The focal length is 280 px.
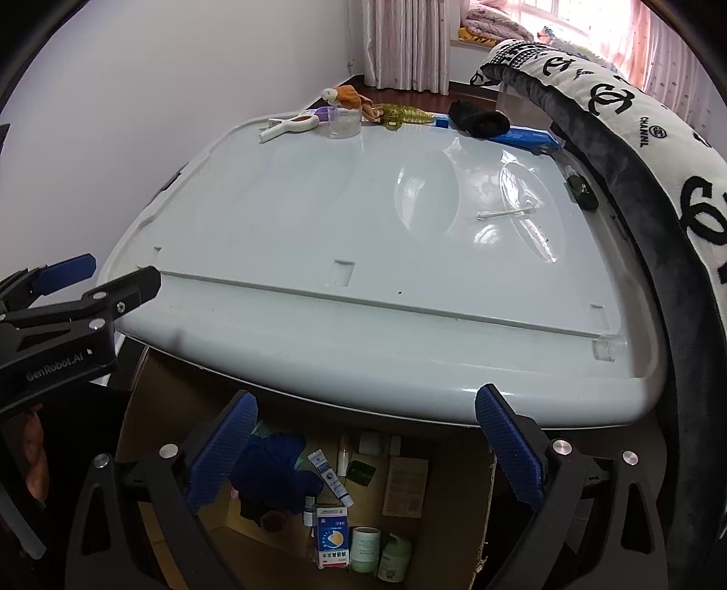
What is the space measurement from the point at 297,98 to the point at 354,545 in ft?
5.091

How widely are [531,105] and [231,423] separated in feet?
3.449

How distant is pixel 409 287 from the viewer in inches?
7.88

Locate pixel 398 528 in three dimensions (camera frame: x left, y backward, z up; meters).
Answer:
(-0.055, -0.368, -0.363)

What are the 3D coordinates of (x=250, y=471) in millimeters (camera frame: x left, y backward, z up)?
(179, -354, -241)

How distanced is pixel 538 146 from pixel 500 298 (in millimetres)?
306

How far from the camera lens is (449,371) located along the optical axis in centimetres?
16.5

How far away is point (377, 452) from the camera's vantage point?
424 millimetres

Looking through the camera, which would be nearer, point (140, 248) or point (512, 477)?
point (512, 477)

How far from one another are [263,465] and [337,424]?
6.00 inches

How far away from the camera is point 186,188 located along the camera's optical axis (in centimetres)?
31.0

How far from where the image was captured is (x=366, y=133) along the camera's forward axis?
0.338 meters

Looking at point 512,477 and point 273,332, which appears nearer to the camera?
point 512,477

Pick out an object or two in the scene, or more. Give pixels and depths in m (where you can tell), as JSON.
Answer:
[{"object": "dark blue cloth", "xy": [273, 472], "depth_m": 0.364}, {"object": "thin clear stick", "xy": [505, 213]}, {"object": "open cardboard box", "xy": [409, 490], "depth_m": 0.395}, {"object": "yellow-green ridged toy", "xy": [402, 116], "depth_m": 0.335}, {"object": "small dark bottle", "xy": [580, 189], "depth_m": 0.243}]

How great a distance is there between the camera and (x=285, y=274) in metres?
0.213

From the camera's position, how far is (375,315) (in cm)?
19.2

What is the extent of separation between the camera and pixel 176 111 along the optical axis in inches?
18.00

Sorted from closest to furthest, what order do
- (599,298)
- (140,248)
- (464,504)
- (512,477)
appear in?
(512,477), (599,298), (464,504), (140,248)
